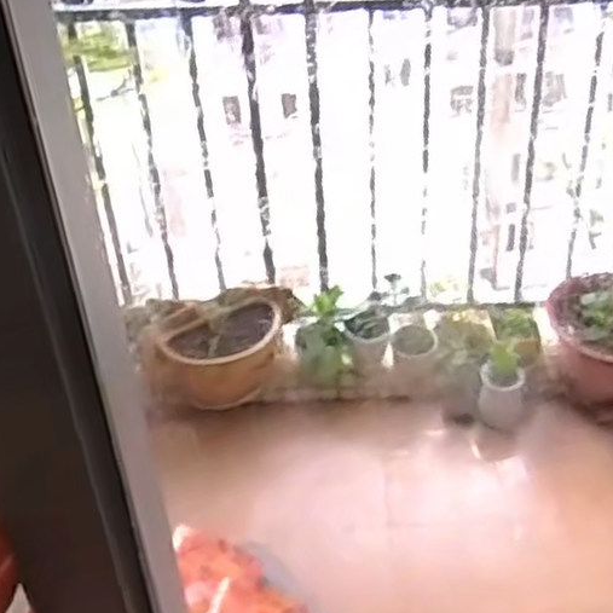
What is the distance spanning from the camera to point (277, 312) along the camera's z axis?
217.1cm

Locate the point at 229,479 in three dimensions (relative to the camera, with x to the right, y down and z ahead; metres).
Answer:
(-0.184, 0.413, 2.163)

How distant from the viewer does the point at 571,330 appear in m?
2.091

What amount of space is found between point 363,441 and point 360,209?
0.572m

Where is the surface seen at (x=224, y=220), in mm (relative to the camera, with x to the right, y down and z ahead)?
(-199, -213, 2123)

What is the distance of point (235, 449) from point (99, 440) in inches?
73.34

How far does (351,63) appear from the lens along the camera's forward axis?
1.925m

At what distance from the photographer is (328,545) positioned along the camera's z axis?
6.743 ft

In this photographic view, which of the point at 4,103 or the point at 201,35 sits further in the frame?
the point at 201,35

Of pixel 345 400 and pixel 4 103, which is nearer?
pixel 4 103

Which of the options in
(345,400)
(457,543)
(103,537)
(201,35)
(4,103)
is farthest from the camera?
(345,400)

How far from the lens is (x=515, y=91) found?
1945 mm

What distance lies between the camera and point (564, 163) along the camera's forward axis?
2.026m

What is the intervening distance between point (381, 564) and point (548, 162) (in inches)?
39.83

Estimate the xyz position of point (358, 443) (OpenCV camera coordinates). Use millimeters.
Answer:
(130, 331, 2172)

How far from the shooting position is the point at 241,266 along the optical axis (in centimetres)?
216.9

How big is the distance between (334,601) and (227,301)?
730 millimetres

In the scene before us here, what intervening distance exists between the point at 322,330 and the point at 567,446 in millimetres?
652

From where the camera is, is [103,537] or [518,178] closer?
[103,537]

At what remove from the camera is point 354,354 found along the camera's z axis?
2.218m

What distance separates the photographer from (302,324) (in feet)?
7.214

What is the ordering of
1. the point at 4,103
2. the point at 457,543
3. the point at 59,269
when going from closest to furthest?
the point at 4,103
the point at 59,269
the point at 457,543

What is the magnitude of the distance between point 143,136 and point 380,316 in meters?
0.737
